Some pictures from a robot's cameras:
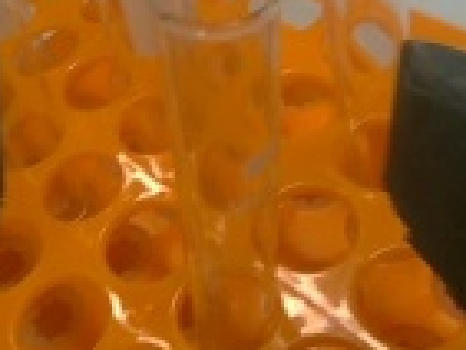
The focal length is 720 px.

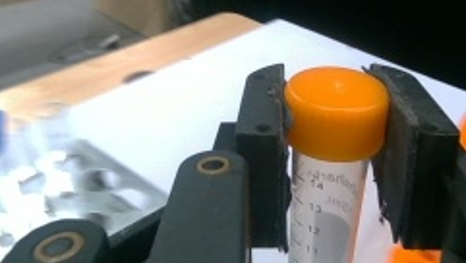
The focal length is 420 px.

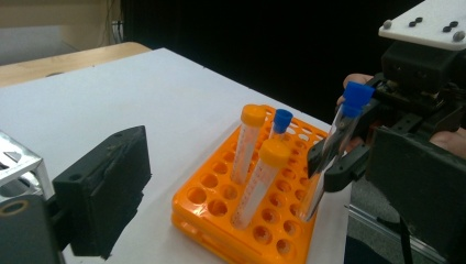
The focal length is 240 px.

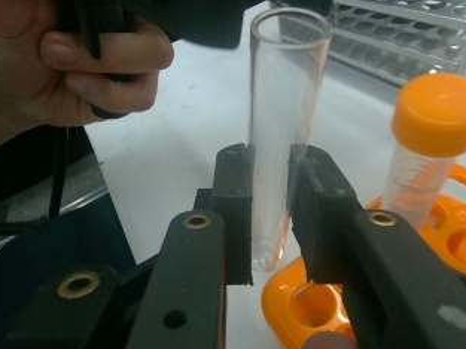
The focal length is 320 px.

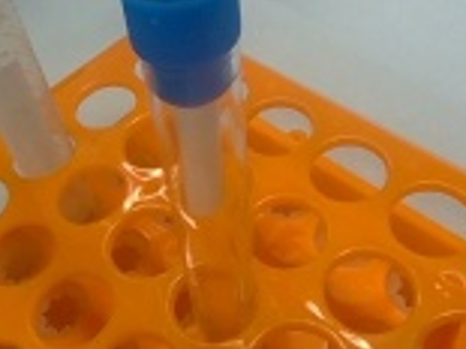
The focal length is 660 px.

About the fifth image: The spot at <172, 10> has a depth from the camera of 3.1 in.
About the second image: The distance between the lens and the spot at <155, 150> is 15.1 in.
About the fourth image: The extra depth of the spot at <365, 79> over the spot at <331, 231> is 9.1 in.
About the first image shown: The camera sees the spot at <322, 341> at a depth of 5.0 in.
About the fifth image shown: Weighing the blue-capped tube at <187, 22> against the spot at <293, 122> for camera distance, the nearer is the blue-capped tube at <187, 22>.
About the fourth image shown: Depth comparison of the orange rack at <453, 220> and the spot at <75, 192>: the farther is the spot at <75, 192>.
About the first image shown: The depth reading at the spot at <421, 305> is 5.4 in.
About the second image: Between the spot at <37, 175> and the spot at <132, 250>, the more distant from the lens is the spot at <37, 175>.
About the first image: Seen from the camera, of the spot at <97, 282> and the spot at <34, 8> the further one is the spot at <34, 8>.
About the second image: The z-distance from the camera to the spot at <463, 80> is 41.8 in.
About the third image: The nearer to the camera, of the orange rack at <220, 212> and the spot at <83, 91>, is the orange rack at <220, 212>.
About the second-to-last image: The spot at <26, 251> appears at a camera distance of 12.4 in.
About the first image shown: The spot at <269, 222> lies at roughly 4.6 in from the camera.
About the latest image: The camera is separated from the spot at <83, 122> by 7.5 in.
